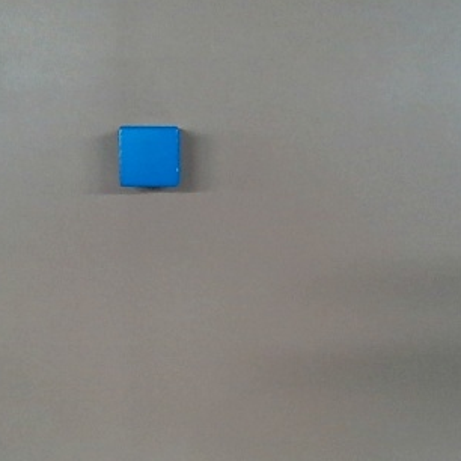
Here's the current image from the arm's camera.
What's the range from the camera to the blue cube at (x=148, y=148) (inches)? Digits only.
19.3

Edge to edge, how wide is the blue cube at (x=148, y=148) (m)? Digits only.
0.050

